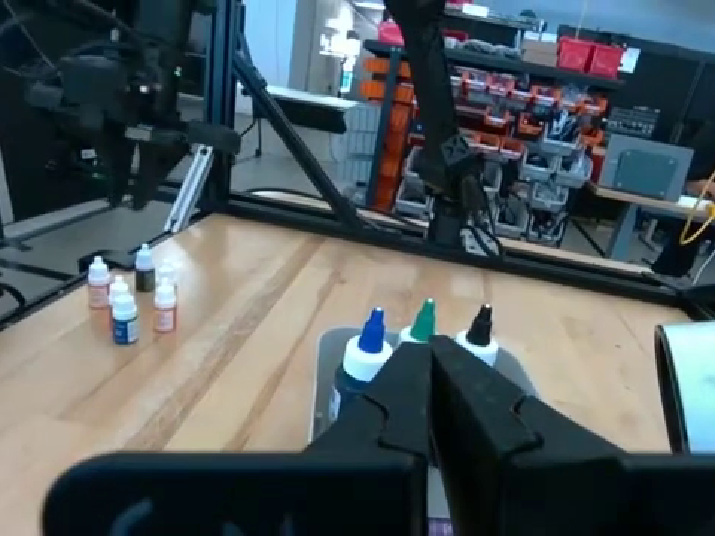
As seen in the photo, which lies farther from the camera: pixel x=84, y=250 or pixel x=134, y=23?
pixel x=84, y=250
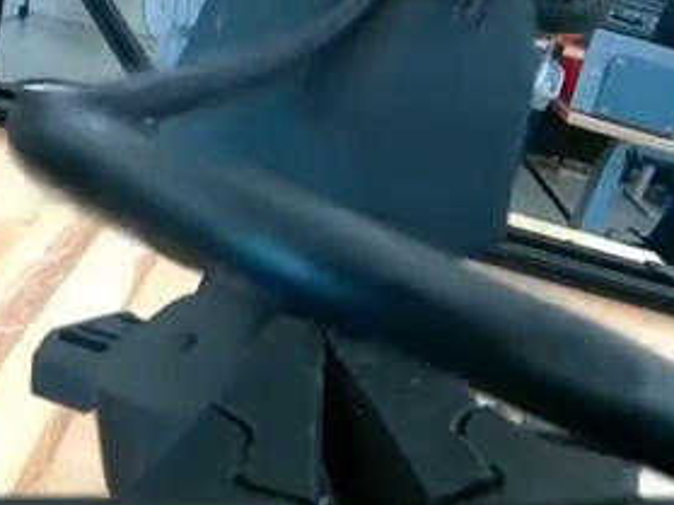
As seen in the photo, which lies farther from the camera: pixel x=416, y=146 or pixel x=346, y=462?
pixel x=416, y=146
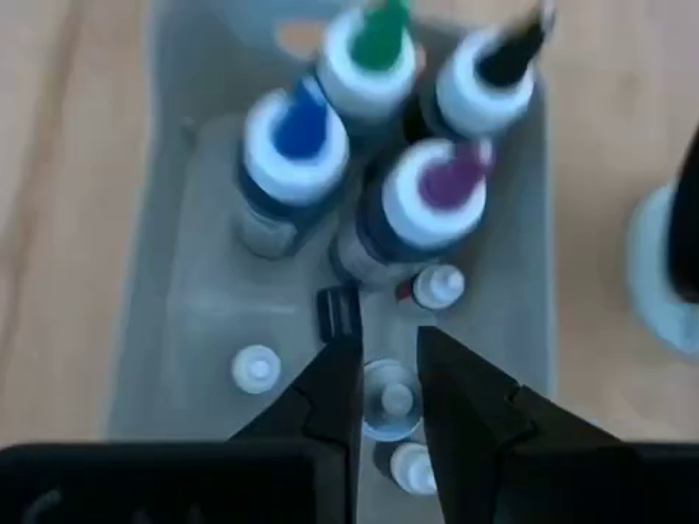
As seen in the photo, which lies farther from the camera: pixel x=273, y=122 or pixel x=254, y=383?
pixel x=254, y=383
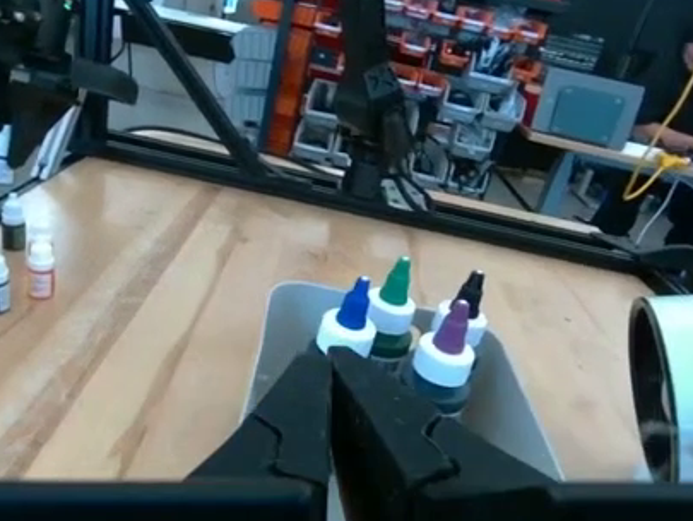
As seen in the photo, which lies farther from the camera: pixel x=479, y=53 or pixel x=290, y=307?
pixel x=479, y=53
